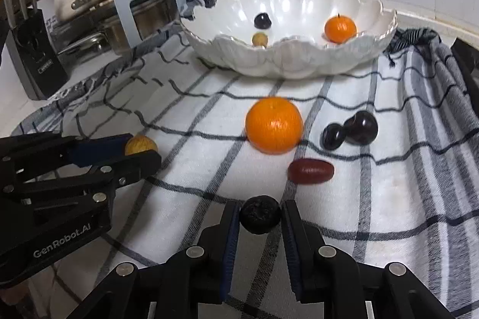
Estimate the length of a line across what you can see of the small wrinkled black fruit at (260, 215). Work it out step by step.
Real size ≈ 2.0 cm
Endpoints: (260, 195), (260, 234)
Size in pixels = 234 - 195 = 39 px
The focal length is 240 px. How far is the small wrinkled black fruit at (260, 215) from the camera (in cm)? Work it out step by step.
Distance = focal length * real size / size in pixels = 240 * 2.0 / 39 = 12.3 cm
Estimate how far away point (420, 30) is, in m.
0.26
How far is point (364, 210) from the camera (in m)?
0.14
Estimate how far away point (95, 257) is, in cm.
13.2
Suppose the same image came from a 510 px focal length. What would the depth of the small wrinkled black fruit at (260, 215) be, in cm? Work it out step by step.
Distance = focal length * real size / size in pixels = 510 * 2.0 / 39 = 26.2 cm
